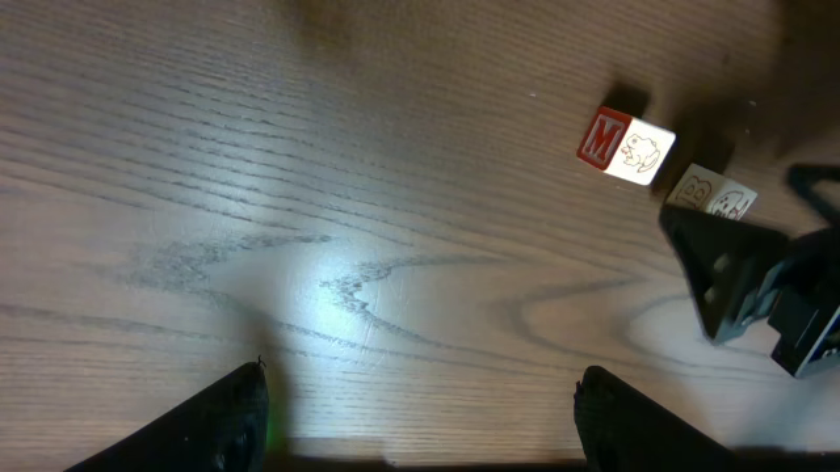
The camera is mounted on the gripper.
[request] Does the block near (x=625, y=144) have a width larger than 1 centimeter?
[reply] Yes
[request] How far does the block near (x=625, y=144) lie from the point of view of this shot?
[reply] 21.3 centimeters
